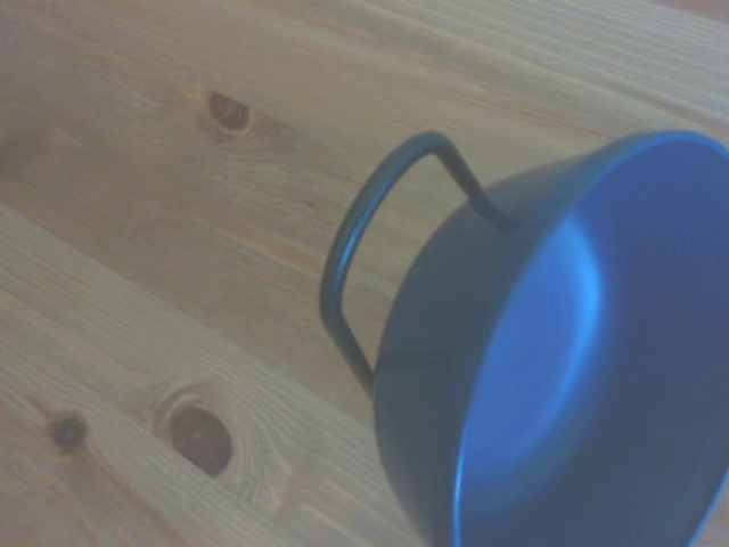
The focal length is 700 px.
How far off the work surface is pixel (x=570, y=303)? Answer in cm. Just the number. 2.4
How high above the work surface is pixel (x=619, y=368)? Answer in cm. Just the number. 1.6
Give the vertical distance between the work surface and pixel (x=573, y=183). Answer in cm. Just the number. 12.1
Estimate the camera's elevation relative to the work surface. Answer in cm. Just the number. 25.5
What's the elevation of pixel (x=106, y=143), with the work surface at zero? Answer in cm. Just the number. 0.0
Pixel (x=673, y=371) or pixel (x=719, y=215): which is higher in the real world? pixel (x=719, y=215)
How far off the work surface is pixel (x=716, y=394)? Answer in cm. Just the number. 2.5
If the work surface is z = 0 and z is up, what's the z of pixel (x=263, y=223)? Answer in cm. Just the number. 0.0
